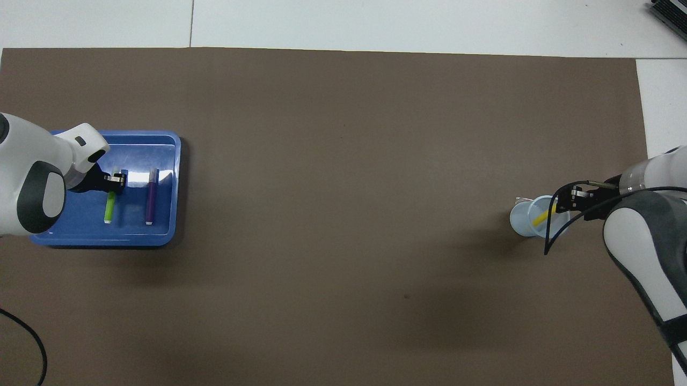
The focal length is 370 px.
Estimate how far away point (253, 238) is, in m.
0.86
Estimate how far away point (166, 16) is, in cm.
94.3
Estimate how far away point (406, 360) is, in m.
0.83
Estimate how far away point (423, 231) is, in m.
0.87
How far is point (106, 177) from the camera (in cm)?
75.9
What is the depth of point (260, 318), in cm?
83.6
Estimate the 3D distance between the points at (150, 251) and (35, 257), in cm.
26.5
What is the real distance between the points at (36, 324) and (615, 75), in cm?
150.4
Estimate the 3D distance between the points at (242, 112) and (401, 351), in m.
0.68
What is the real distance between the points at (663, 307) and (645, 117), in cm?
73.8
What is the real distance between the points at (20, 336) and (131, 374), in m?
0.26
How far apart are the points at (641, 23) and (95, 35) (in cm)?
141.0
